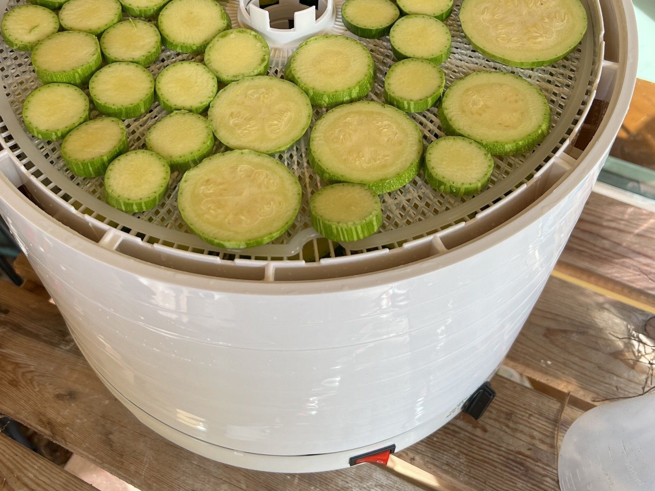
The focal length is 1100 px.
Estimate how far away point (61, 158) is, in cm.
57.8
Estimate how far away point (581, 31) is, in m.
0.597
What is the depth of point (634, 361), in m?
0.737
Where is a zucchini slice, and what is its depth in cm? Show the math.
Location: (523, 21)
Endpoints: (459, 17), (585, 25)
Size in the image = √((585 − 459)² + (25 − 17)²) = 126 px
Real size ≈ 6.9 cm
Distance = focal length × real size ÷ size in the image = 1100 × 6.9 ÷ 126 = 60.2 cm
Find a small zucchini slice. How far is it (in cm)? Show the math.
Location: (496, 111)
Endpoints: (441, 101), (550, 123)
Size in the image = √((550 − 441)² + (123 − 101)²) = 111 px
Real size ≈ 5.7 cm
Distance = focal length × real size ÷ size in the image = 1100 × 5.7 ÷ 111 = 56.5 cm
